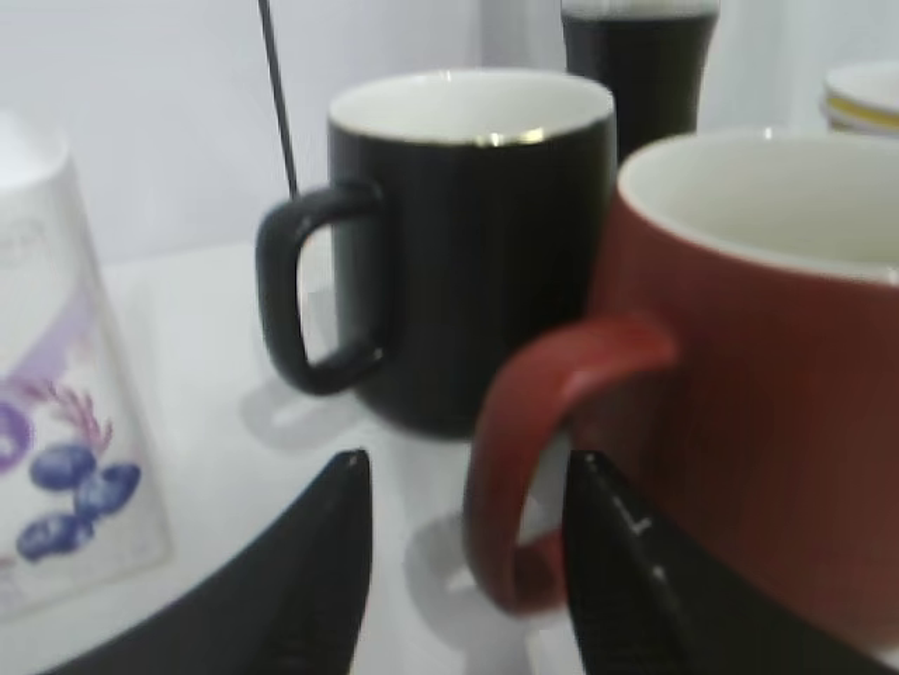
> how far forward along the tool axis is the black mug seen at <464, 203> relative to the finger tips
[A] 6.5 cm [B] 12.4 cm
A
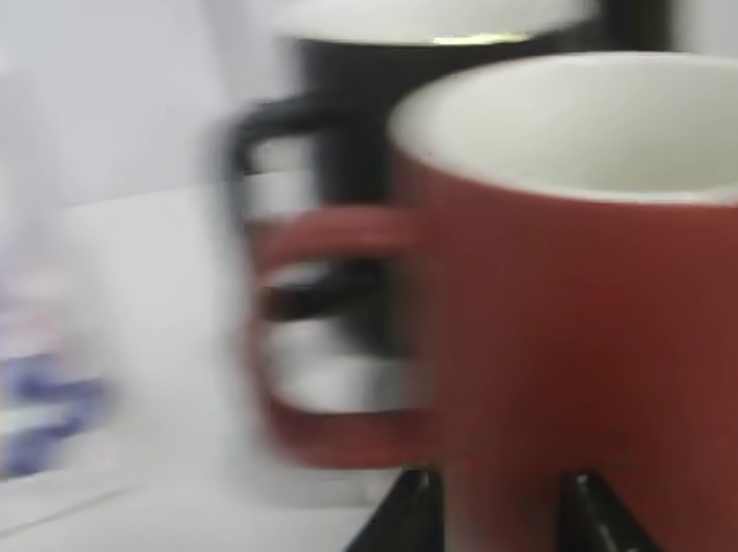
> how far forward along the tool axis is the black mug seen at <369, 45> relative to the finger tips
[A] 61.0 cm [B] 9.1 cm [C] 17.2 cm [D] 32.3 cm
B
